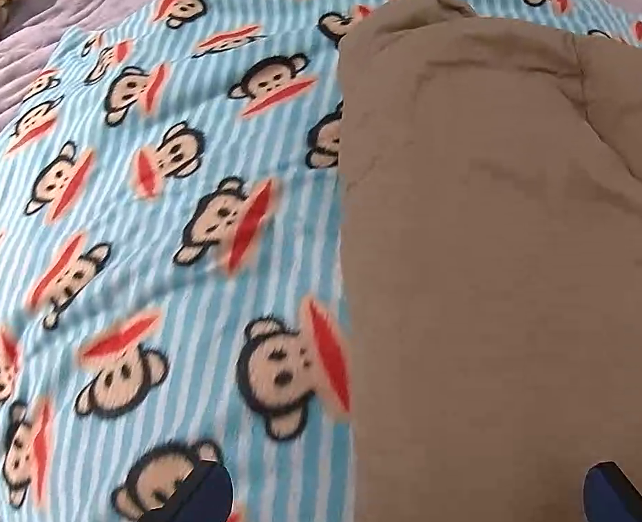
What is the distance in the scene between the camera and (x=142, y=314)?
274 millimetres

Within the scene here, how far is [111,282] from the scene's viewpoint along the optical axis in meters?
0.290

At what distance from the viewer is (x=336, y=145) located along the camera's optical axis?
0.318 meters

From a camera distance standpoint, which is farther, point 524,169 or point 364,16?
point 364,16

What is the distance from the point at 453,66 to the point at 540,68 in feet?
0.150

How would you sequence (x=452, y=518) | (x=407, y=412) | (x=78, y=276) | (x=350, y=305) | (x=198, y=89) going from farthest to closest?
(x=198, y=89)
(x=78, y=276)
(x=350, y=305)
(x=407, y=412)
(x=452, y=518)

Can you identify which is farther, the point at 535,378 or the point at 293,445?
the point at 293,445

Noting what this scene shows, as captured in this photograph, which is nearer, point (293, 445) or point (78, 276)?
point (293, 445)

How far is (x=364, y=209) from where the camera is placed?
0.616 feet

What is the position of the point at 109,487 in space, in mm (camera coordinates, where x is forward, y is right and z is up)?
(211, -137, -127)

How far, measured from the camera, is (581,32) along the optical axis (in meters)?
0.355

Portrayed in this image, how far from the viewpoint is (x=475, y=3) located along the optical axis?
392 millimetres

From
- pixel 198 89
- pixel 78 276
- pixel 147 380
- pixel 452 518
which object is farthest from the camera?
pixel 198 89

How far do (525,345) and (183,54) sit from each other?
42.9cm

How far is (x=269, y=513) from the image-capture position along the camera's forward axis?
0.197 metres

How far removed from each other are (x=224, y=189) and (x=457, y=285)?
0.712 feet

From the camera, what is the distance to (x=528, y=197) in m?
0.150

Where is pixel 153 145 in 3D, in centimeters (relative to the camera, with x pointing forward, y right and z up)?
(35.8, -15.3, 10.8)

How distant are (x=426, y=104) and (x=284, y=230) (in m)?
0.130

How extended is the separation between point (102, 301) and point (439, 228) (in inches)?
9.60

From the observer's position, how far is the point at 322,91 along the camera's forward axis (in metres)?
0.353

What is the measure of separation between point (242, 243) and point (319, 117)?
0.125 metres

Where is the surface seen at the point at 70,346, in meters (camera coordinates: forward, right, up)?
(0.269, -0.186, -0.051)
